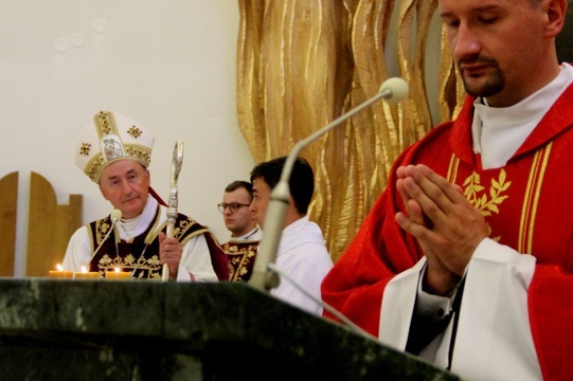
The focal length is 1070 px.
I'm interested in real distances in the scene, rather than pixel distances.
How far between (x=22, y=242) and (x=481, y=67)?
5530mm

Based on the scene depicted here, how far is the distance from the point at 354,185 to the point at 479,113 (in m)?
3.53

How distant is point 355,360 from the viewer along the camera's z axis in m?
1.26

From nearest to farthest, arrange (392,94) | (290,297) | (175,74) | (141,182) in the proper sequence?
1. (392,94)
2. (290,297)
3. (141,182)
4. (175,74)

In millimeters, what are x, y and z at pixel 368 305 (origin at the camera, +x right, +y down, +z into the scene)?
(180, 254, 2377)

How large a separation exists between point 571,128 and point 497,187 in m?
0.21

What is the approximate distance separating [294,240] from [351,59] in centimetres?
192

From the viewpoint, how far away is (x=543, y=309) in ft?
6.83

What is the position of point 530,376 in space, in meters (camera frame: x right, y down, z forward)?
(0.47, 0.35, 2.06)

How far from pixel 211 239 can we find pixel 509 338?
365 cm

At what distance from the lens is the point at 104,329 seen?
128 cm

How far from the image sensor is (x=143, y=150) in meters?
5.80

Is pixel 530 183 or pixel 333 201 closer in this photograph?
pixel 530 183

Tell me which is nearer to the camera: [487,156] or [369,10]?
[487,156]

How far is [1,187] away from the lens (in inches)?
288

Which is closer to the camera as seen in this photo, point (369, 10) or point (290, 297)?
point (290, 297)

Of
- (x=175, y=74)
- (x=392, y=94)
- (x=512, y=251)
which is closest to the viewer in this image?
(x=392, y=94)

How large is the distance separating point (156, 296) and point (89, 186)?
242 inches

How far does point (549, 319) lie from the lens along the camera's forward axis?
208 centimetres

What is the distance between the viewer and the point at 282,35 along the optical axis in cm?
636

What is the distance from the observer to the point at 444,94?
19.1 feet

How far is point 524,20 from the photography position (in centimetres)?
236

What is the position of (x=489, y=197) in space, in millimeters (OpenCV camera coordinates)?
(470, 16, 2482)
